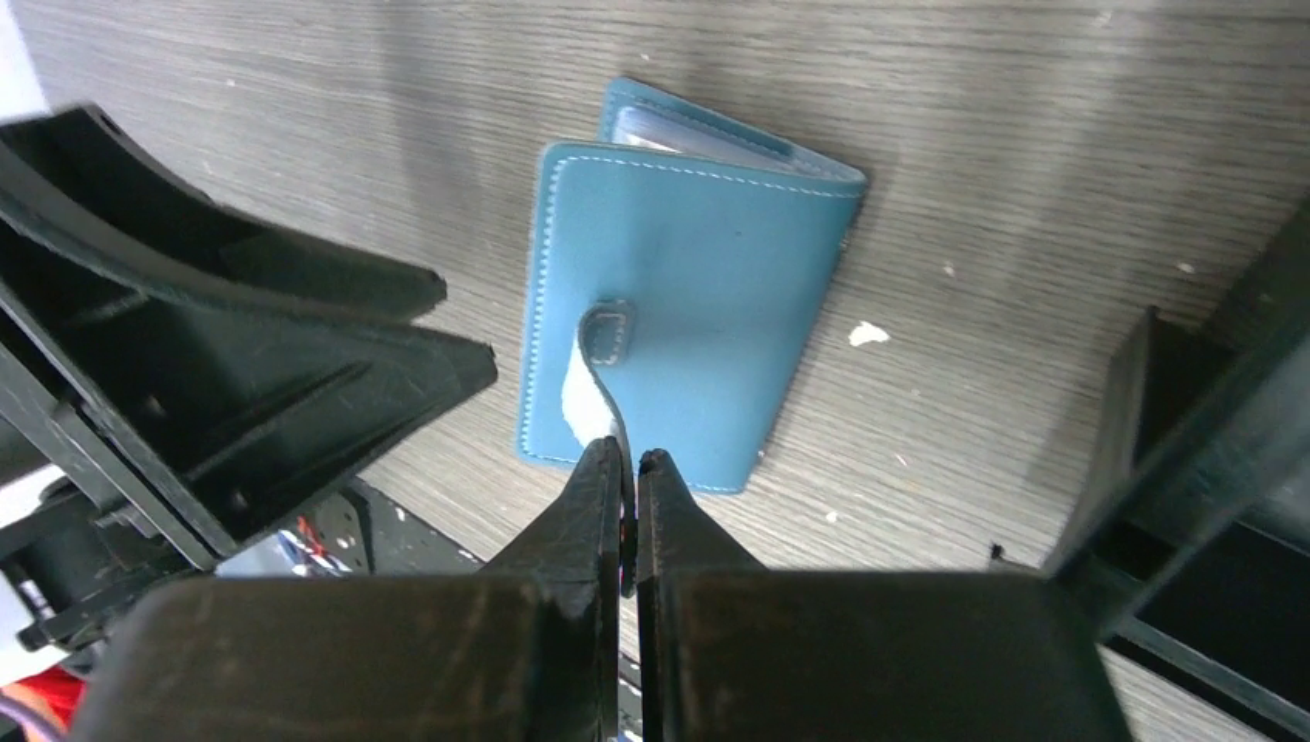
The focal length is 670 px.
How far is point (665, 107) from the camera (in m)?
0.18
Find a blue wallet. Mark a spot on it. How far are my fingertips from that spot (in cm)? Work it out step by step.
Where the fingertips would meet: pixel (633, 460), depth ≈ 14.9 cm
Blue wallet: pixel (694, 217), depth ≈ 15.8 cm
Ahead = object depth - fingertip depth = 15.8 - 14.9 = 0.9 cm
Right of the fingertips ≈ 1.4 cm
Down from the fingertips ≈ -5.6 cm
Total distance = √(ahead² + right² + down²) = √(0.9² + 1.4² + (-5.6)²) = 5.8 cm
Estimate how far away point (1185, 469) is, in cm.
7.7
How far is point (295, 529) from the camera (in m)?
0.48
